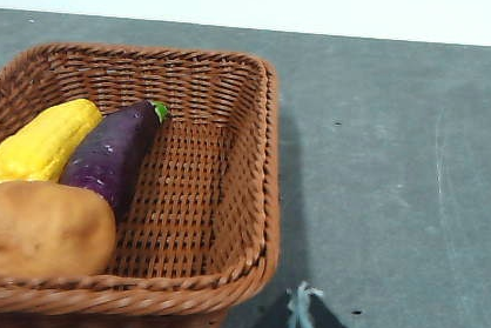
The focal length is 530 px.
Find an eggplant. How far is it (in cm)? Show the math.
Pixel: (113, 151)
Edges: (87, 135), (140, 166)
Apparent span = sqrt((140 - 87)^2 + (166 - 135)^2) = 61 px
Actual span ≈ 3.6 cm
Distance = focal length * actual span / apparent span = 530 * 3.6 / 61 = 31.3 cm
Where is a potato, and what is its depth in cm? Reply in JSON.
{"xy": [14, 231], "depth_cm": 21.9}
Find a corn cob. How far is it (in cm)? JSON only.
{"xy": [42, 139], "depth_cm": 30.8}
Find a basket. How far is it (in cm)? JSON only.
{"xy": [227, 228], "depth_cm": 29.8}
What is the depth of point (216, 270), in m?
0.286
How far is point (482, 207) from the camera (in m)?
0.388
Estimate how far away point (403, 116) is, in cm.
51.1
